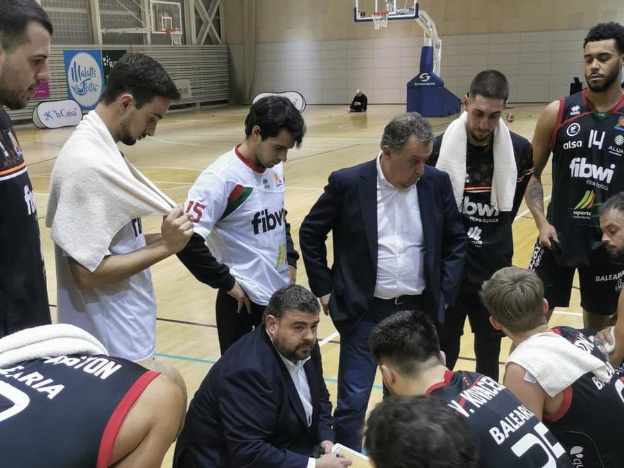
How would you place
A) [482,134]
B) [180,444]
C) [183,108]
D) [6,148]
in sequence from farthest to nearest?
[183,108] → [482,134] → [180,444] → [6,148]

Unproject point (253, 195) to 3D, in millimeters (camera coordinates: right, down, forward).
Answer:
(-287, -187, 3148)

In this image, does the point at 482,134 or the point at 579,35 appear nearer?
the point at 482,134

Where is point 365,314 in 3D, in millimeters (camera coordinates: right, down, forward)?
(261, 390, 3118)

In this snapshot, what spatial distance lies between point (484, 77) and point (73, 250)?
2096mm

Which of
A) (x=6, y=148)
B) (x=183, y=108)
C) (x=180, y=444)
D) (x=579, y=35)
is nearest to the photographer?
(x=6, y=148)

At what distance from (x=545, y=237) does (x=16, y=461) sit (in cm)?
299

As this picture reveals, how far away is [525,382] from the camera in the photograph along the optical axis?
2.14 metres

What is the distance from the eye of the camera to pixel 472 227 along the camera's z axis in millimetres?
3395

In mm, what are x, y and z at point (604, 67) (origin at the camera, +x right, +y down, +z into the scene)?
(1532, -872, 3372)

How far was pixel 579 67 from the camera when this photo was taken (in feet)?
73.0

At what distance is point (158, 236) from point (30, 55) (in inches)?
33.7

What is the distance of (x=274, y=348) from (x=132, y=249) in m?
0.72

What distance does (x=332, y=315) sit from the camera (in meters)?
3.13

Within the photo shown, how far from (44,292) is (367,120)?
62.0 ft

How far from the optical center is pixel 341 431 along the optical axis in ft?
10.1

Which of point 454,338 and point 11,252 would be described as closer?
point 11,252

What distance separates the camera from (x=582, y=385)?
6.99 ft

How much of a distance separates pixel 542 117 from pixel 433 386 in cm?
218

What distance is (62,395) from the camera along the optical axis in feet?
3.85

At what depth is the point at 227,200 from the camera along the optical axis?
307cm

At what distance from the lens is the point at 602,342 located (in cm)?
316

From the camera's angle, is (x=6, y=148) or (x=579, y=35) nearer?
(x=6, y=148)
